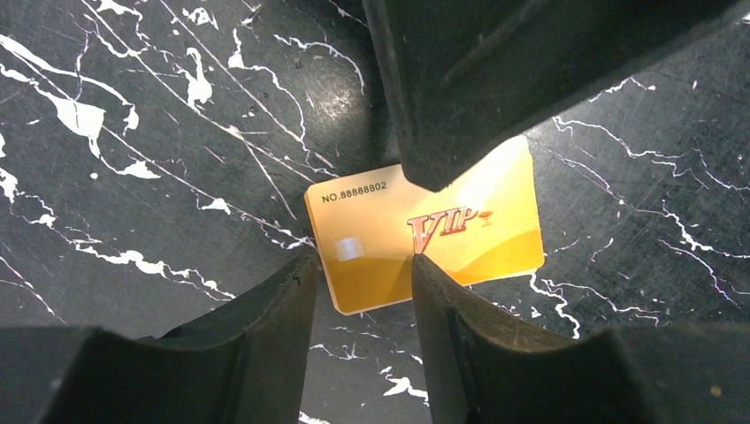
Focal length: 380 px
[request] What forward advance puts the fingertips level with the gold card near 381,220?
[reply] 0.012 m
